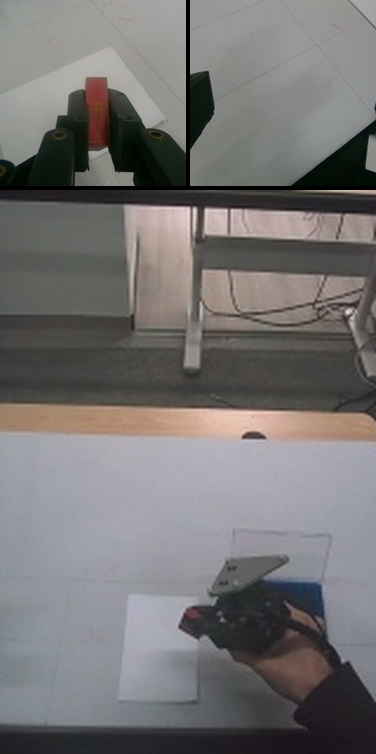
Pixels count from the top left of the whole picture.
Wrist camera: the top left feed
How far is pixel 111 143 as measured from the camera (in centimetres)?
8.5

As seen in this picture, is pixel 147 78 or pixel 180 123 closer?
pixel 180 123

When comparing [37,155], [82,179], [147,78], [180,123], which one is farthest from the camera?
[147,78]

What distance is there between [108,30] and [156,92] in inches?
3.84

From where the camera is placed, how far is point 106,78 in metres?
0.10

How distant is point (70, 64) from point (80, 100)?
0.404ft

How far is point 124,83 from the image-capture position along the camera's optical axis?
19.6cm

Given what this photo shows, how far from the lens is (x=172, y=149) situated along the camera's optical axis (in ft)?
0.21

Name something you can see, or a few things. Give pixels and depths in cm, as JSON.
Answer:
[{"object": "small red block", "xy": [97, 115], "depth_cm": 9.1}]

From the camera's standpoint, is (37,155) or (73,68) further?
(73,68)

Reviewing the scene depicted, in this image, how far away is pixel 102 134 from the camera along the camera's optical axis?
0.286 feet

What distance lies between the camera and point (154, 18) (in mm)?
243

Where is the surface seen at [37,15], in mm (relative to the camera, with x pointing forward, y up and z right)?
(250, 104, -76)

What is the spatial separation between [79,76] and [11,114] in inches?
3.14

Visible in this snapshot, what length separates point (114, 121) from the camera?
3.27 inches

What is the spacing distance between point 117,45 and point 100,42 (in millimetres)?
21

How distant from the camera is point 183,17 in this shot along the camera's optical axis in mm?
243

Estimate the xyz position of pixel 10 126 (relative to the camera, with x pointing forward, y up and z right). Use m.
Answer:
(0.176, -0.032, -0.080)
